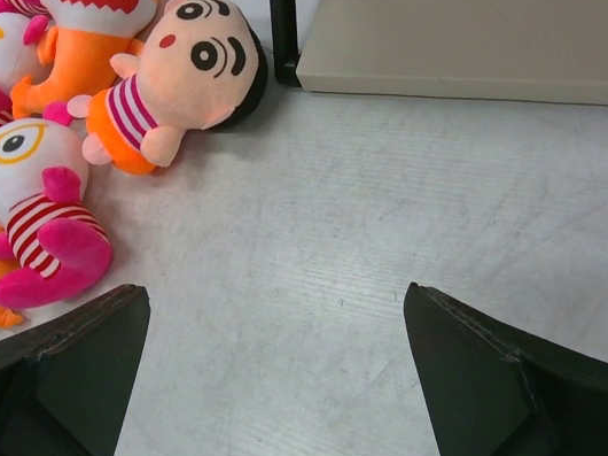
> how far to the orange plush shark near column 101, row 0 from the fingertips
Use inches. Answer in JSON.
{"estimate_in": 16.9}
